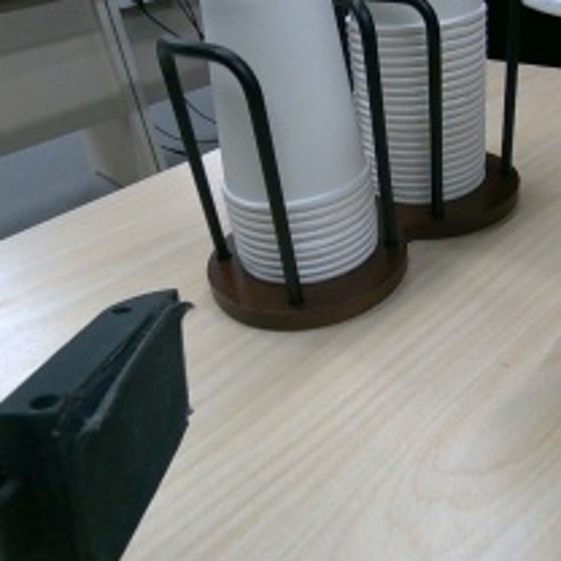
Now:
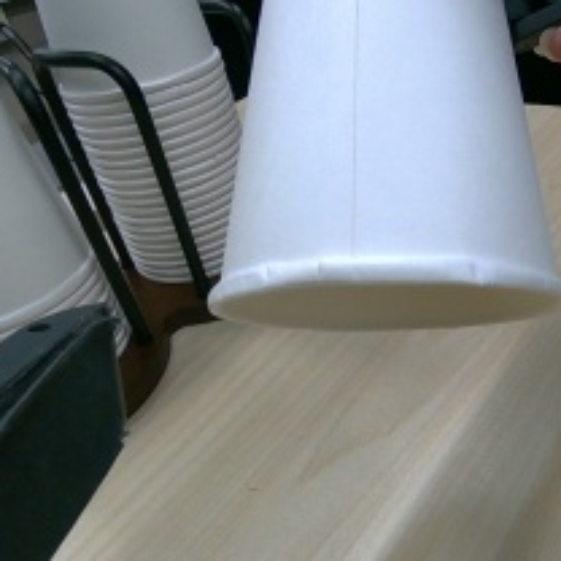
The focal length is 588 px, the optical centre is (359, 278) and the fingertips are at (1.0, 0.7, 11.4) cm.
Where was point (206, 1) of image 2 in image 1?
out of view
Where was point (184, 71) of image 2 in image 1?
[462, 16]
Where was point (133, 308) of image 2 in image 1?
[394, 214]
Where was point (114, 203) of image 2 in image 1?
[387, 125]
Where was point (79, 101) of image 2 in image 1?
[383, 33]
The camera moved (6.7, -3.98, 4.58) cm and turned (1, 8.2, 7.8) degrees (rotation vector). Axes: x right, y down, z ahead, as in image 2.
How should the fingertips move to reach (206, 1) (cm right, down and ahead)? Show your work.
In image 1: out of view, so can't triangulate
Estimated depth ≈ 27.3 cm
Right of the camera ≈ -7.2 cm
Down from the camera ≈ -13.0 cm
Offset = (right, down, depth) - fingertips = (-7.2, -13.0, 27.3) - (1.0, 0.7, 11.4) = (-8.2, -13.7, 15.9) cm
Between the fingers? no
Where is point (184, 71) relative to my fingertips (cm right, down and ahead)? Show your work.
In image 1: (462, 16)
Lens distortion: small
Corrected for the turn = (462, 16) rotated by (-1, -8.2, -7.8) degrees = (342, 25)
Shift in x = 342 - 184 = 158 px
Pixels from centre = 342 - 359 = -17 px
Depth = (focal length × move right - pixels from centre × move ahead) / shift = (588 × 6.7 - (-17) × 4.58) / 158 = (3939.6 - (-77.86)) / 158 = 4017.46 / 158 = 25.4 cm
Right of the camera = (x - centre x) × depth / focal length = (184 - 359) × 25.4 / 588 = -7.6 cm
Down from the camera = (y - centre y) × depth / focal length = (71 - 278) × 25.4 / 588 = -8.9 cm
Offset = (right, down, depth) - fingertips = (-7.6, -8.9, 25.4) - (1.0, 0.7, 11.4) = (-8.6, -9.6, 14.0) cm
Between the fingers? no
